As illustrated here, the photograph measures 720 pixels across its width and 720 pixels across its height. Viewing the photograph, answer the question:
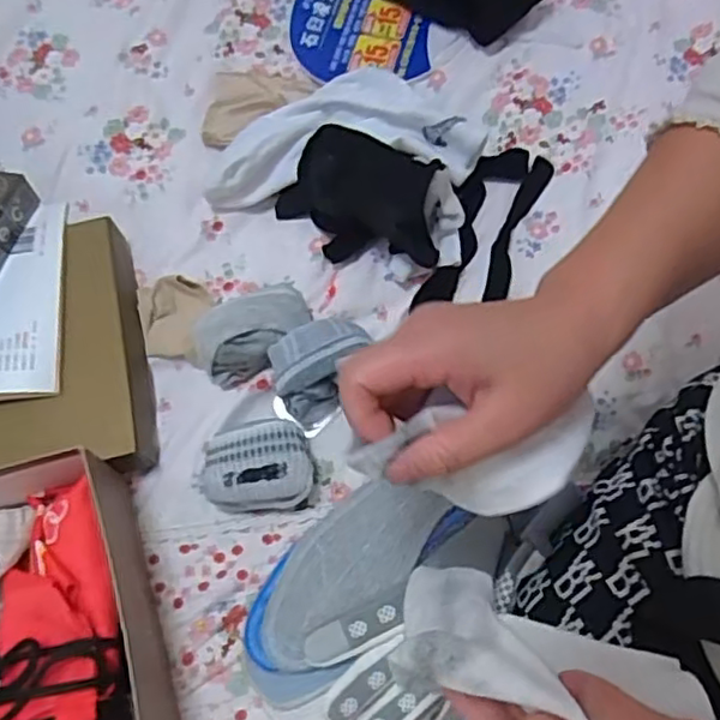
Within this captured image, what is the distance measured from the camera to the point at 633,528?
0.46 meters

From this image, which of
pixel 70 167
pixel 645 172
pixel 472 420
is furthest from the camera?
pixel 70 167

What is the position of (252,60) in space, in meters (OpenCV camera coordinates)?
(-0.101, -0.282, 0.688)

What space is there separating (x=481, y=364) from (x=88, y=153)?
0.49 metres

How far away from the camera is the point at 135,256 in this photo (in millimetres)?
639

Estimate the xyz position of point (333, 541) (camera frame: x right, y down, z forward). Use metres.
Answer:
(-0.019, 0.130, 0.522)

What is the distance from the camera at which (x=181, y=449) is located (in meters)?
0.56

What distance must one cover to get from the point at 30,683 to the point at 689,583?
0.38 metres

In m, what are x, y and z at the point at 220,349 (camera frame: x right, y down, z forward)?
(-0.105, -0.008, 0.549)

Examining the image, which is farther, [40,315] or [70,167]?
[70,167]

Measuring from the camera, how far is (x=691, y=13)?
690 millimetres

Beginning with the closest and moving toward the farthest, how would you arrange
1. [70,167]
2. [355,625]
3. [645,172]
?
[645,172] < [355,625] < [70,167]

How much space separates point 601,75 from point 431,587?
0.50m

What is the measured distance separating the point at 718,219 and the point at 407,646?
0.804 ft

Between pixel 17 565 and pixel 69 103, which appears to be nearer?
pixel 17 565

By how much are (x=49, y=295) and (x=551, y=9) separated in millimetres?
525

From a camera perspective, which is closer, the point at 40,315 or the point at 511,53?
the point at 40,315

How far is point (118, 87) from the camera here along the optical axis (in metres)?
0.67

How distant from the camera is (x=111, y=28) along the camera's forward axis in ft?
2.28

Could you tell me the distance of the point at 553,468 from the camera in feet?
1.11

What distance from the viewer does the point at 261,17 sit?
70.2 cm

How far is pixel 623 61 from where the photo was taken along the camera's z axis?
2.197ft

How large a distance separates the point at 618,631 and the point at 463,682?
0.17 meters
